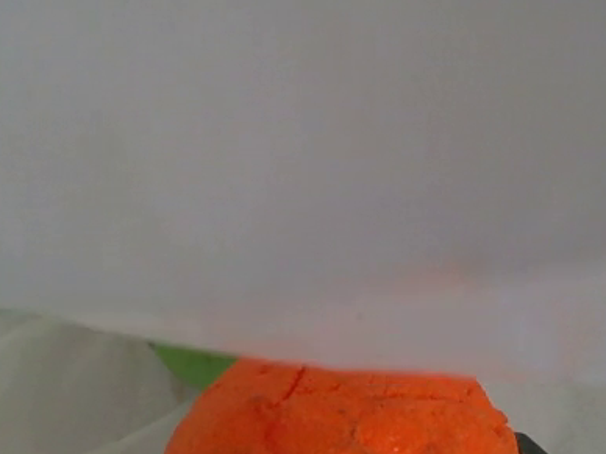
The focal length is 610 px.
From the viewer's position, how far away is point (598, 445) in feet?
0.638

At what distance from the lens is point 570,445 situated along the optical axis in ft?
0.637

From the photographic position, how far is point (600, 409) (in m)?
0.202

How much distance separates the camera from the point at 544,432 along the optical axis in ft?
0.644
